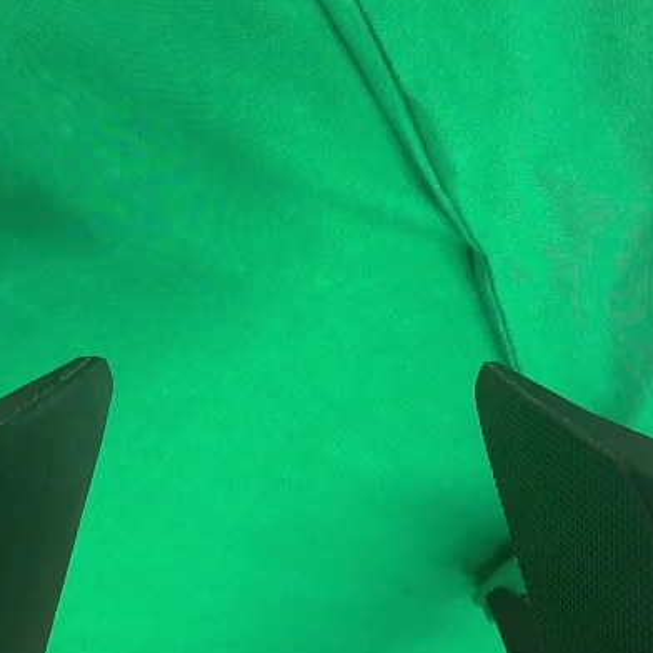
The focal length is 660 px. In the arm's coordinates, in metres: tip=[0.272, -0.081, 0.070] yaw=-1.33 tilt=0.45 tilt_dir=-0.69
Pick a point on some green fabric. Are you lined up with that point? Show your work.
Green fabric: pixel (300, 157)
Spot straight below the gripper: (219, 255)
Offset right in the picture ≈ 0.024 m
Offset up in the picture ≈ 0.028 m
Picture right, in the arm's axes = (cos(yaw), sin(yaw)) = (cos(-1.33), sin(-1.33)) = (0.238, -0.971)
Picture up, in the arm's axes = (-sin(yaw), cos(yaw)) = (0.971, 0.238)
Move = offset right × picture right + offset up × picture up = 0.024 × (0.238, -0.971) + 0.028 × (0.971, 0.238) = (0.033, -0.017) m
Target = tip + move = (0.272, -0.081) + (0.033, -0.017) = (0.305, -0.098) m
Length of the move = √(0.033² + (-0.017)²) = 0.037 m
Lined up (within 0.02 m)? 0.037 ≥ 0.02, so no
